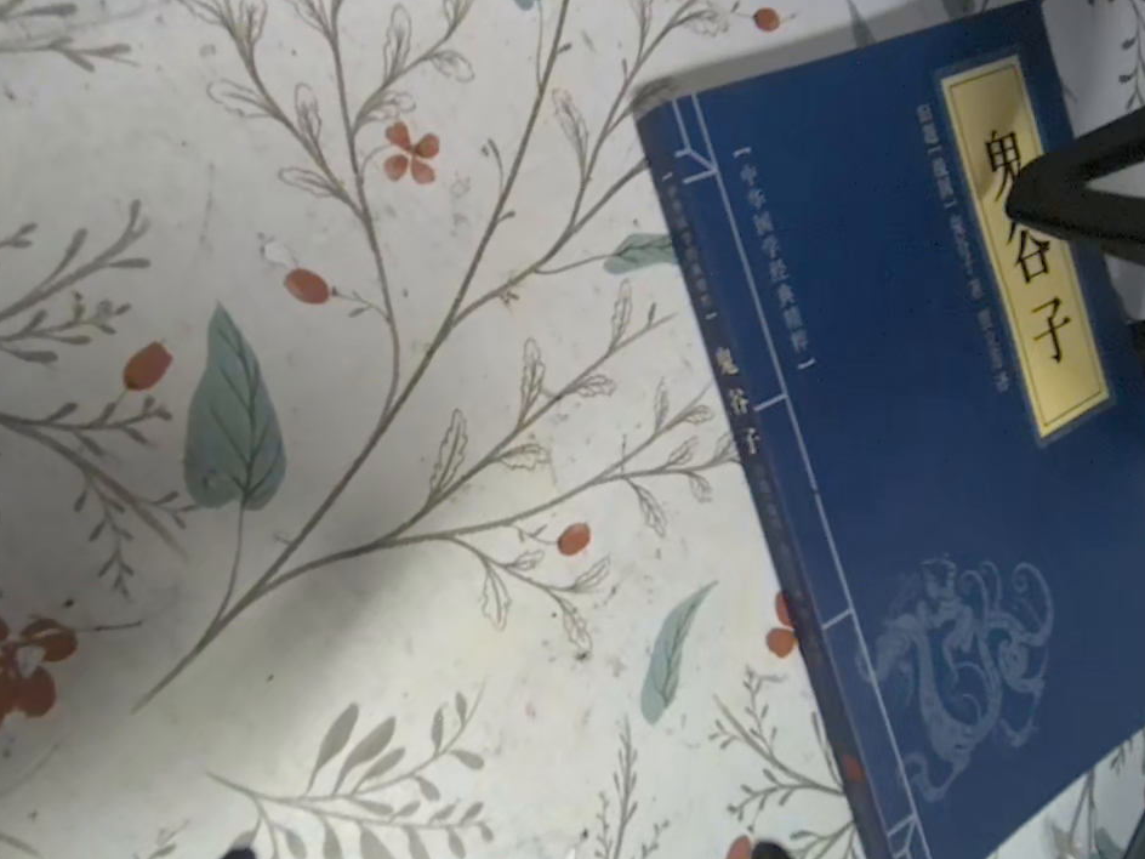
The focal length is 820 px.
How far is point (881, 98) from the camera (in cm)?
19.8
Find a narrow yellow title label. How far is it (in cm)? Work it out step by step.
Position in the image: (986, 98)
Edge pixels: (977, 67), (1074, 421)
Apparent span = √((1074 − 977)² + (421 − 67)²) = 367 px
True span ≈ 9.1 cm
Depth = focal length × true span ÷ apparent span = 820 × 9.1 ÷ 367 = 20.3 cm
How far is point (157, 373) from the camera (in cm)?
13.8
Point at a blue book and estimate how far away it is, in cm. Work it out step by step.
Position in the image: (929, 376)
Edge pixels: (835, 55), (1054, 795)
Apparent span = √((1054 − 835)² + (795 − 55)²) = 772 px
True span ≈ 18.3 cm
Depth = focal length × true span ÷ apparent span = 820 × 18.3 ÷ 772 = 19.4 cm
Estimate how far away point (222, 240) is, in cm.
14.4
